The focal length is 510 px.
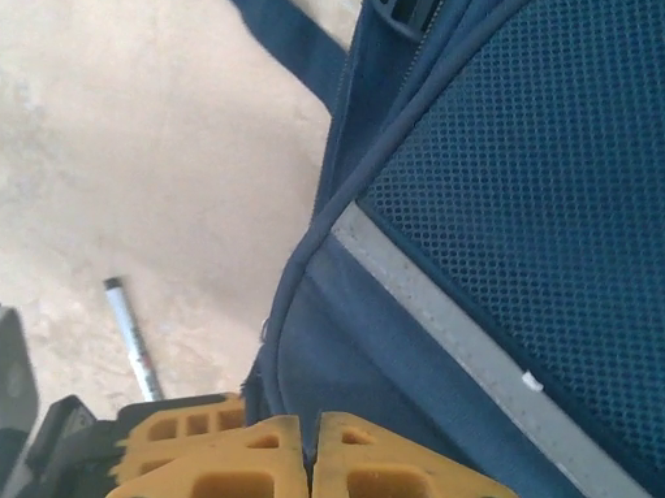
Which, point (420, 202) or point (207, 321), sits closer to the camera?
point (420, 202)

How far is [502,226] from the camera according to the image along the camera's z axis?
0.135 metres

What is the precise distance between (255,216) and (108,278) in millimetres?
144

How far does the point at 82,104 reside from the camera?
1.105 feet

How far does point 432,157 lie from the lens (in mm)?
144

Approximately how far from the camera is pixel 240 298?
29.3 cm

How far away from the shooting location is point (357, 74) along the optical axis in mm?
171

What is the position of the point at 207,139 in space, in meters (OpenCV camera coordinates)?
(-0.069, -0.061, 0.282)

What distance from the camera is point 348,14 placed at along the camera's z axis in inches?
8.75

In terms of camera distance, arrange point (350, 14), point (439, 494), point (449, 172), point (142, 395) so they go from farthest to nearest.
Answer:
point (142, 395) → point (350, 14) → point (449, 172) → point (439, 494)

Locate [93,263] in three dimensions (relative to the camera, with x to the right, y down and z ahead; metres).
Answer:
(-0.176, 0.011, 0.368)

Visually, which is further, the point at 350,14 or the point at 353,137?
the point at 350,14

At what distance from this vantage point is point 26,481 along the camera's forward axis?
0.529 feet

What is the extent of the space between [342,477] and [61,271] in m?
0.392

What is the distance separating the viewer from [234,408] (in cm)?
18.3

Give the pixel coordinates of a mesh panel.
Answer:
[561,193]

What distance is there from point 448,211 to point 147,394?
0.287m
